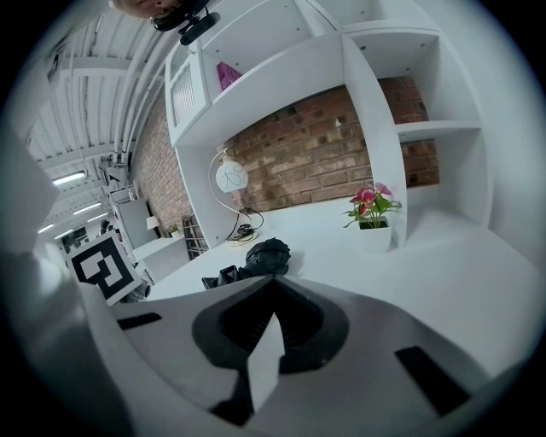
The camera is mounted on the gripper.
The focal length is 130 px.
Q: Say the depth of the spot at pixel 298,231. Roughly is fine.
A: 20in from the camera.
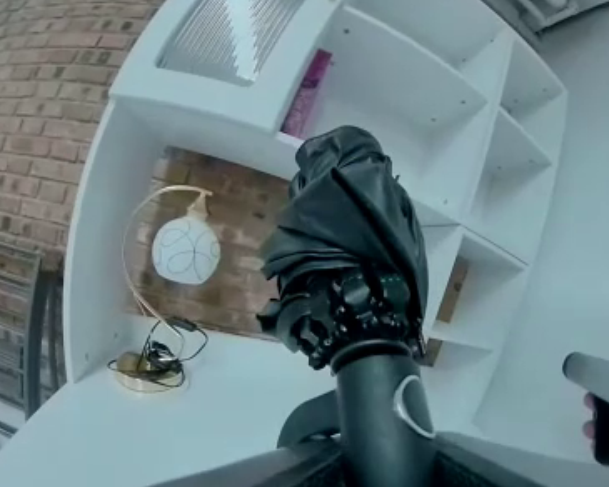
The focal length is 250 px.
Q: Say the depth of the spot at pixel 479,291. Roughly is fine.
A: 26in from the camera.
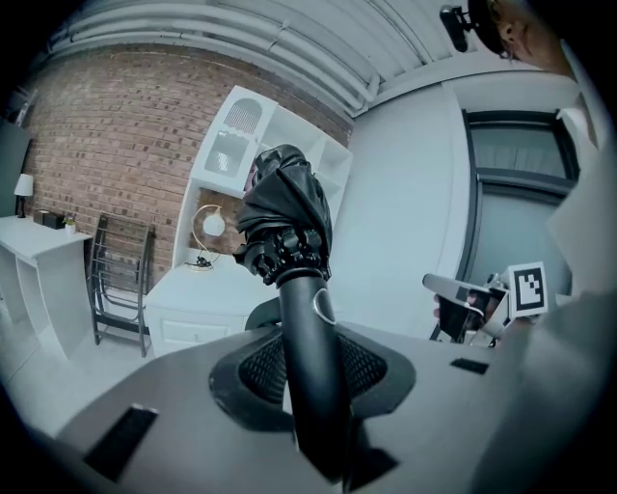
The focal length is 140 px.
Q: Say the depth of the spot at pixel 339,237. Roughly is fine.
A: 51in from the camera.
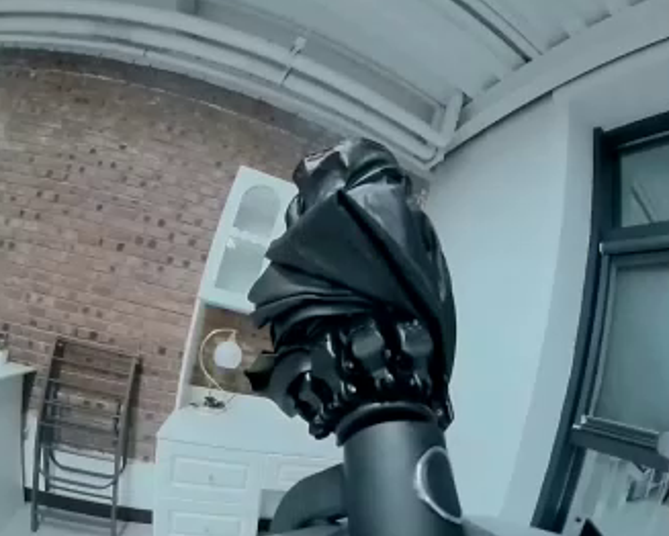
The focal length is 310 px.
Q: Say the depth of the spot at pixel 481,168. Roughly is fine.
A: 69in from the camera.
